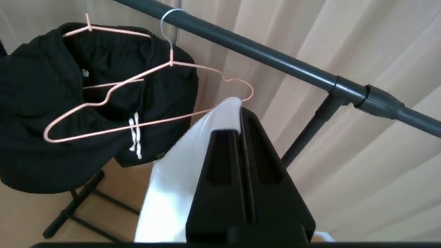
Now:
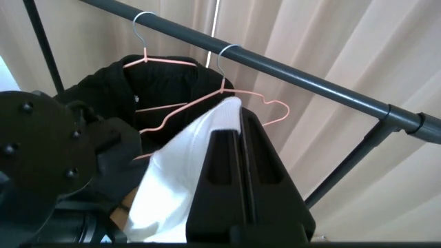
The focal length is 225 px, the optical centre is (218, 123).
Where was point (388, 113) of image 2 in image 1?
[335, 84]
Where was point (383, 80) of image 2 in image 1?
[353, 59]
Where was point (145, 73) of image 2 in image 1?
[93, 44]
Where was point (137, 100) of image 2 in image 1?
[87, 74]
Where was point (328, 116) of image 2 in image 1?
[300, 98]
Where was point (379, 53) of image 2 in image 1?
[349, 31]
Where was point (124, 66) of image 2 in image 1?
[64, 35]
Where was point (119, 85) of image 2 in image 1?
[60, 56]
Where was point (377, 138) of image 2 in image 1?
[328, 112]
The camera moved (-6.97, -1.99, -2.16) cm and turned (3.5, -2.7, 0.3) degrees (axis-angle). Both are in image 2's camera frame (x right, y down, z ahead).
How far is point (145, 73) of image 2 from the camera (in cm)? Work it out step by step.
In image 1: (93, 44)
Lens distortion: small
With the camera's turn undone = (93, 44) rotated by (-3.5, 2.7, -0.3) degrees = (108, 61)
Disparity in x = 108 - 145 = -37 px
Pixels from centre = 108 - 218 = -110 px
Depth = (focal length × move right - pixels from centre × move ahead) / disparity = (225 × (-6.97) - (-110) × (-2.16)) / (-37) = (-1568.25 - 237.6) / (-37) = -1805.85 / (-37) = 48.8 cm
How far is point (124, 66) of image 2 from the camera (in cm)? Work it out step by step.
In image 1: (64, 35)
Lens distortion: small
With the camera's turn undone = (64, 35) rotated by (-3.5, 2.7, -0.3) degrees = (82, 54)
Disparity in x = 82 - 124 = -42 px
Pixels from centre = 82 - 218 = -136 px
Depth = (focal length × move right - pixels from centre × move ahead) / disparity = (225 × (-6.97) - (-136) × (-2.16)) / (-42) = (-1568.25 - 293.76) / (-42) = -1862.01 / (-42) = 44.3 cm
